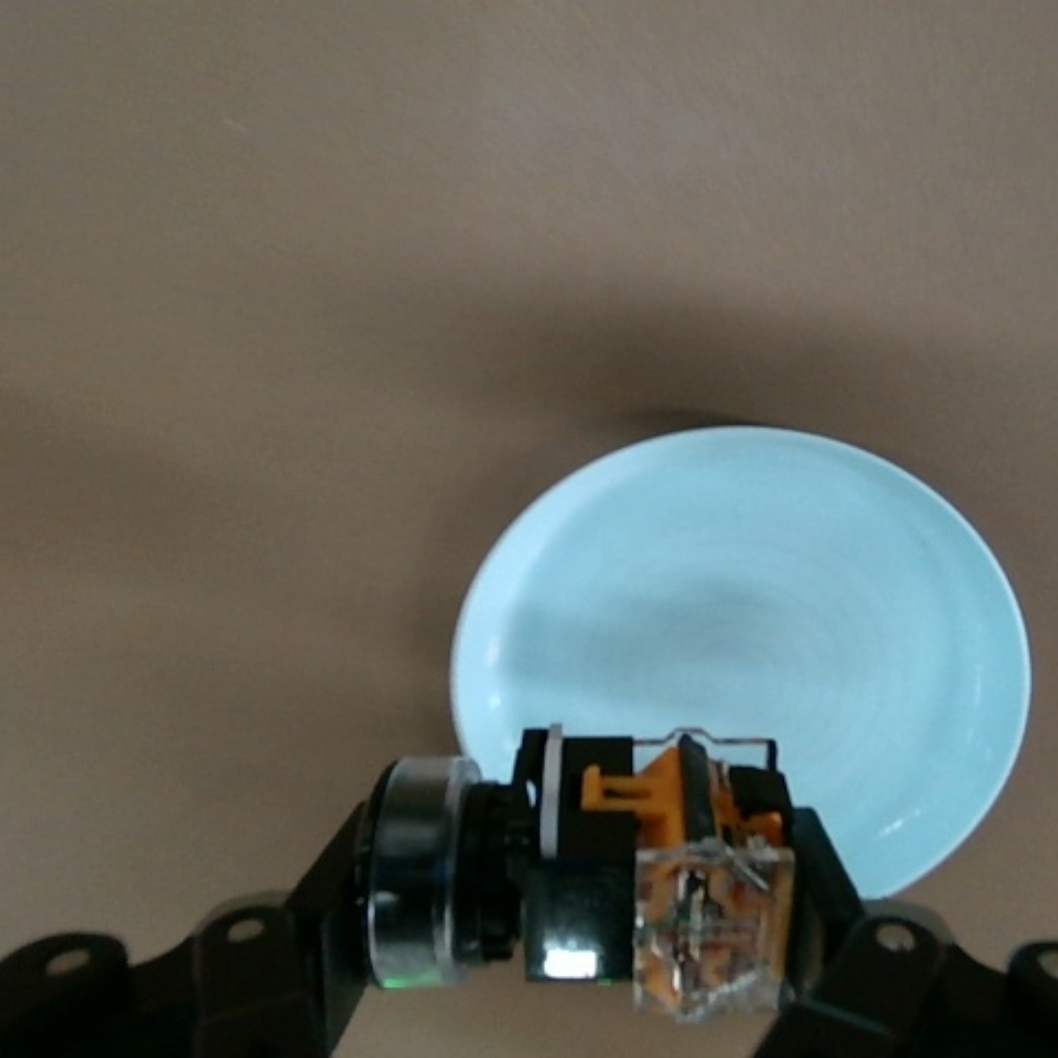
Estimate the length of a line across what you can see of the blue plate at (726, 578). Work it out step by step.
Actual size ≈ 17.3 cm
Opposite edges: (489, 553), (1023, 723)
Size in the image = √((1023 − 489)² + (723 − 553)²) = 560 px
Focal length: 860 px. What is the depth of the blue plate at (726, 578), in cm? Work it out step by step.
Depth = focal length × actual size / size in the image = 860 × 17.3 / 560 = 26.6 cm
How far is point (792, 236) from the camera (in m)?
0.239
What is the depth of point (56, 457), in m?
0.271
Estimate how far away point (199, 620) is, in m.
0.288
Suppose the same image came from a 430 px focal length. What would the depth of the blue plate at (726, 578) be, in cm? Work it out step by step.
Depth = focal length × actual size / size in the image = 430 × 17.3 / 560 = 13.3 cm
